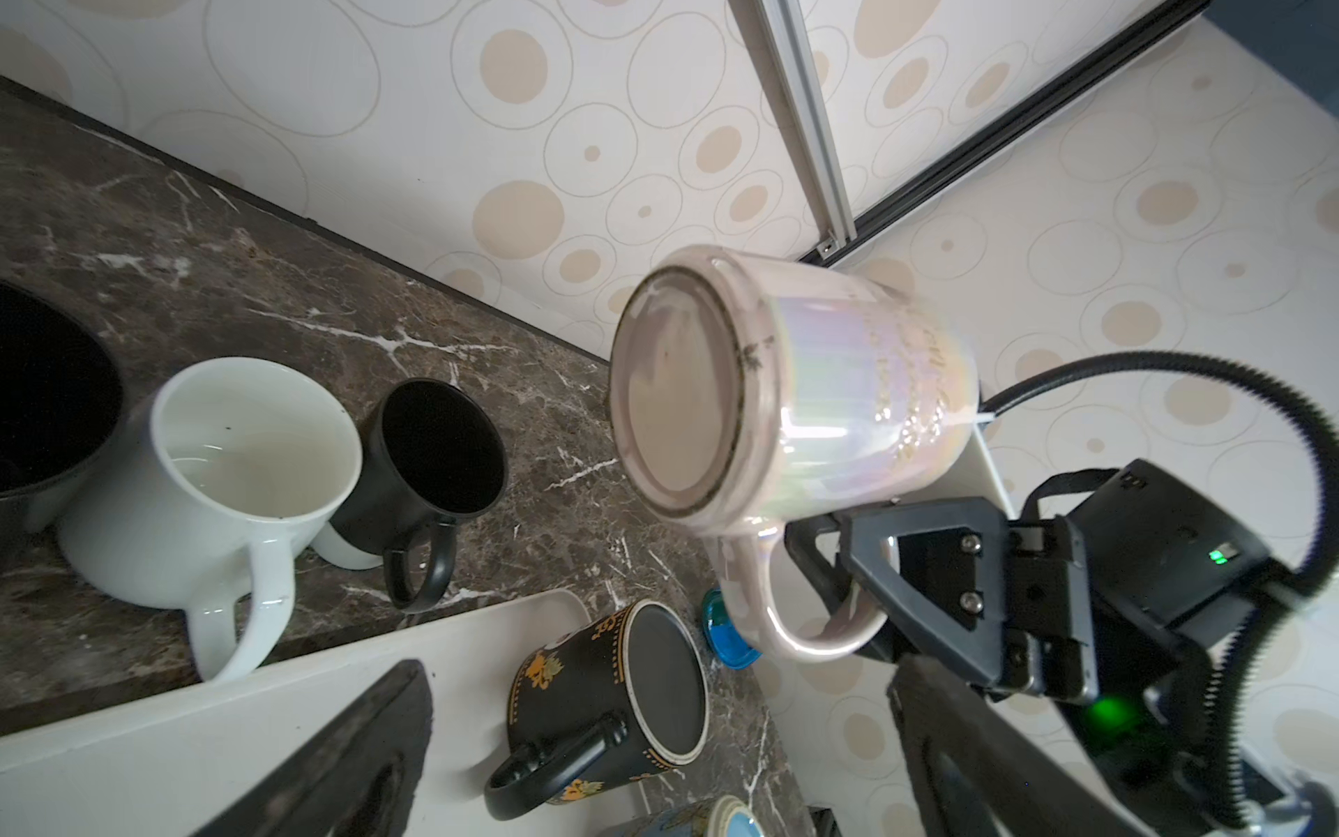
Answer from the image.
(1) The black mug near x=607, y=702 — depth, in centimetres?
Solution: About 30.2cm.
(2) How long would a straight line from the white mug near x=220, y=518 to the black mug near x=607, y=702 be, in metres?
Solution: About 0.225m.
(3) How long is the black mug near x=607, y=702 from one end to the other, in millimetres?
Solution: About 147mm.
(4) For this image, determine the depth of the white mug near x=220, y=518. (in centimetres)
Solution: About 19.0cm.
